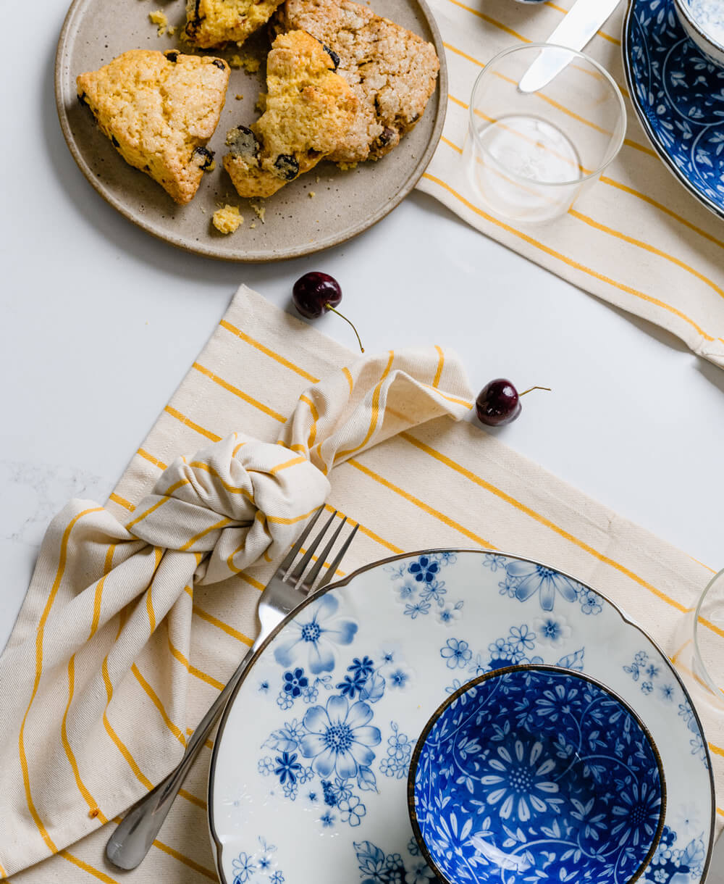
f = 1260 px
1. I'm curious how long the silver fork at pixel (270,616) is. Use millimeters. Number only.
181
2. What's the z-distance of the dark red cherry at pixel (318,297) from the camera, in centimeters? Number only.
58.4
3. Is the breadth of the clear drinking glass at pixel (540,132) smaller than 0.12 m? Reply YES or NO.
YES.
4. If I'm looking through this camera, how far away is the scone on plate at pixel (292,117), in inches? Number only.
22.5
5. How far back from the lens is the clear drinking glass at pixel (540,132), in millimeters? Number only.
626
